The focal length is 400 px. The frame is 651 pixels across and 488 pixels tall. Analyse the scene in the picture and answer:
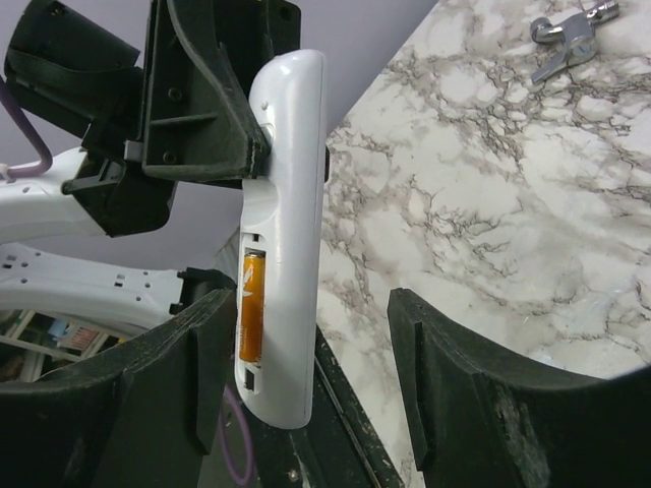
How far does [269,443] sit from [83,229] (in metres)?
0.312

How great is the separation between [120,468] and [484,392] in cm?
6.0

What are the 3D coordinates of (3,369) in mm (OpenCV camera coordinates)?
(-1740, 662, 2116)

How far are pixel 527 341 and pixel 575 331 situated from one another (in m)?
0.036

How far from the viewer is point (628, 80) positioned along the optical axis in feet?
1.194

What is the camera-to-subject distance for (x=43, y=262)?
413mm

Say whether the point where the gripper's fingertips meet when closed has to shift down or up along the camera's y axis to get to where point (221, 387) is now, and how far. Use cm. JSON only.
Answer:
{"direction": "down", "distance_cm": 2.4}

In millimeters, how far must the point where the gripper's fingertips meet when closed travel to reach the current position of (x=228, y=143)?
66

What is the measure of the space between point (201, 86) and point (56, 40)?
0.404 feet

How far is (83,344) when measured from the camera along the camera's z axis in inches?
90.52

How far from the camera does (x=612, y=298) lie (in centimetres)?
29.5

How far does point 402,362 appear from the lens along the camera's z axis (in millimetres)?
117

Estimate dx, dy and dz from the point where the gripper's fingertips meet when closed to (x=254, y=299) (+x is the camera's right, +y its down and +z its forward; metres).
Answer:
(-0.022, 0.001, 0.004)

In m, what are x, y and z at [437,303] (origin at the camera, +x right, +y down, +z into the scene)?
(0.109, 0.057, 0.398)

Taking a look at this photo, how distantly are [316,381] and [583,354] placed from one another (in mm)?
278

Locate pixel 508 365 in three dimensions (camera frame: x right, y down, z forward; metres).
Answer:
(0.034, 0.023, 0.075)

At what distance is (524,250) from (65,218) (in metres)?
0.393

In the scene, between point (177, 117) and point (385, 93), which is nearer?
point (177, 117)

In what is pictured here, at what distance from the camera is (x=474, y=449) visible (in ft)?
0.203

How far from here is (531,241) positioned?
35.9 cm

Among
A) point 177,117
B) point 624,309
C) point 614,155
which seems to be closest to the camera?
point 177,117

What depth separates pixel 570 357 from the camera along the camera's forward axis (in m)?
0.297

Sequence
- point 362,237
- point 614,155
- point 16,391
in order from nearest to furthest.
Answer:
1. point 16,391
2. point 614,155
3. point 362,237

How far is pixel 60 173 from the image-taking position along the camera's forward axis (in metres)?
0.310

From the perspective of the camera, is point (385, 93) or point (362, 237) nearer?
point (362, 237)

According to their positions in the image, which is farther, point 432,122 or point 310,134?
point 432,122

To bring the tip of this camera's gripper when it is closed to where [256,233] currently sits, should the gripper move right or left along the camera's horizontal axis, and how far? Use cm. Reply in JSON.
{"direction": "left", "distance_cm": 2.1}
